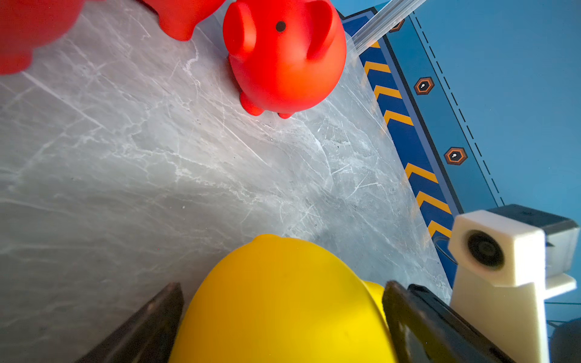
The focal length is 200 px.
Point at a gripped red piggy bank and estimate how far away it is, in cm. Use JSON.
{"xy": [285, 42], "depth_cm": 14.7}
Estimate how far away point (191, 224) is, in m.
0.140
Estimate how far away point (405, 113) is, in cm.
59.8
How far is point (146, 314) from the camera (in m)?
0.072
